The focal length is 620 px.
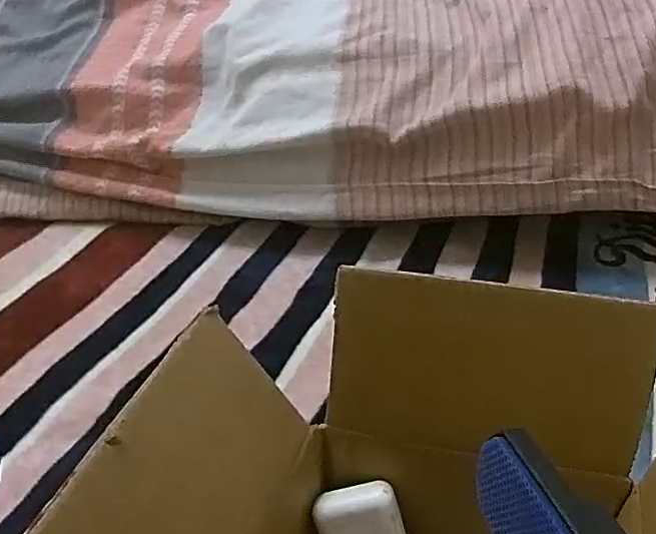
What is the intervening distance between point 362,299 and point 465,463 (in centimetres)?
8.1

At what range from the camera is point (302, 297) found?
0.53 metres

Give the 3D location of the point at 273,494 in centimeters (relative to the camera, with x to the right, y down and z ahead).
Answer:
(-1.9, 8.8, 22.8)

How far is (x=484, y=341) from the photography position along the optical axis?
225 mm

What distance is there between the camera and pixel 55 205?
0.65 meters

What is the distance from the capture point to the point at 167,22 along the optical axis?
677 mm

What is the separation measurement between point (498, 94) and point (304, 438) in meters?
0.36

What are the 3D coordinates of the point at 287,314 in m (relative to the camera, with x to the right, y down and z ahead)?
(-0.033, 0.039, 0.506)

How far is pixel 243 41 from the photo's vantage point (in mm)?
612

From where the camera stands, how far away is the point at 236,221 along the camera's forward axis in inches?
25.45

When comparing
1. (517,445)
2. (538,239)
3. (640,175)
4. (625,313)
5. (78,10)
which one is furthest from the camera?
(78,10)

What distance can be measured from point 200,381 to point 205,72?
485 mm

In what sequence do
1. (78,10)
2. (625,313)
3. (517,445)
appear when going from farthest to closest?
(78,10) → (625,313) → (517,445)

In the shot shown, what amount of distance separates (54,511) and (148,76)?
56.8 centimetres

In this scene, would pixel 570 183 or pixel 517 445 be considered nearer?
pixel 517 445

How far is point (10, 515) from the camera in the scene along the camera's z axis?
32.4cm

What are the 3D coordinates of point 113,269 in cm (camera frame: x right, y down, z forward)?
(-20.6, 0.2, 57.2)

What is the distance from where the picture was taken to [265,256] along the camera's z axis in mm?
587

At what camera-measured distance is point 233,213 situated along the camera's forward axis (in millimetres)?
602

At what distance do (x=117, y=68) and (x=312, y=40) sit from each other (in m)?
0.23

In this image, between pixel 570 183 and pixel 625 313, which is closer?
pixel 625 313

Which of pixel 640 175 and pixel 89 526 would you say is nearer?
pixel 89 526

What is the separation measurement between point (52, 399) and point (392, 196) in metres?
0.33
